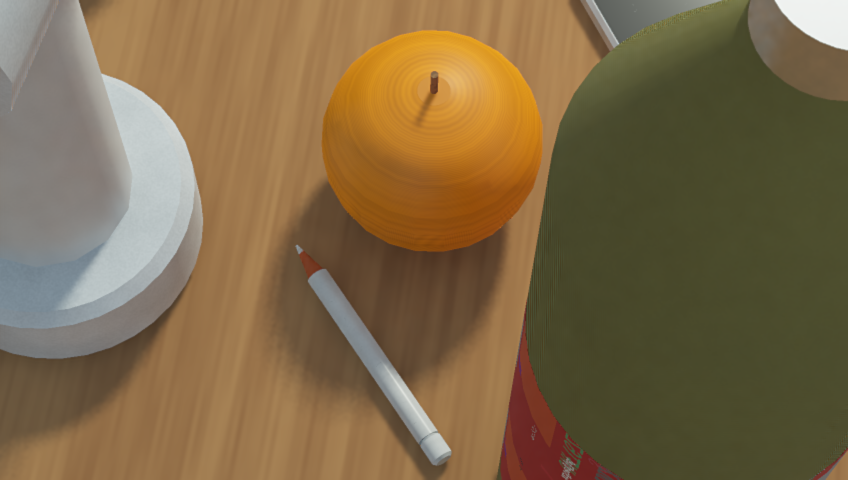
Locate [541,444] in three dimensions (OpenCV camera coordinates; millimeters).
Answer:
(30, 52, 439)

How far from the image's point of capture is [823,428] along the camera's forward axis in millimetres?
363

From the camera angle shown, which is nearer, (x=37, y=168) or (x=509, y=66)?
(x=37, y=168)

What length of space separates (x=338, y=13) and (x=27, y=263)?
156mm

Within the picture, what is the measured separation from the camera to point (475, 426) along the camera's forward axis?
0.58 meters

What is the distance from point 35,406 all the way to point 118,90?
0.359ft

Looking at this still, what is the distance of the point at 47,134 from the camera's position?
491mm

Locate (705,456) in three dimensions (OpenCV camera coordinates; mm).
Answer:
(61, 47, 376)

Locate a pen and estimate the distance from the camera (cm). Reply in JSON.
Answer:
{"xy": [376, 361], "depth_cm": 57.7}

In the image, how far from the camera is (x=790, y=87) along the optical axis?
29.2 centimetres

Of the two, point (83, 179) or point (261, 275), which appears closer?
point (83, 179)

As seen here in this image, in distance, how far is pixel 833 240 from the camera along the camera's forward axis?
12.34 inches

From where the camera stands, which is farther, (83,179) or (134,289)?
(134,289)

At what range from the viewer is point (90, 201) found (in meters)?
0.54

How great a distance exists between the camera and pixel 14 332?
1.838 ft

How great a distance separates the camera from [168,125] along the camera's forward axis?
58.4 cm

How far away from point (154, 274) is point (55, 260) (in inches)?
1.25

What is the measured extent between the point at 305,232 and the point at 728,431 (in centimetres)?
27.0
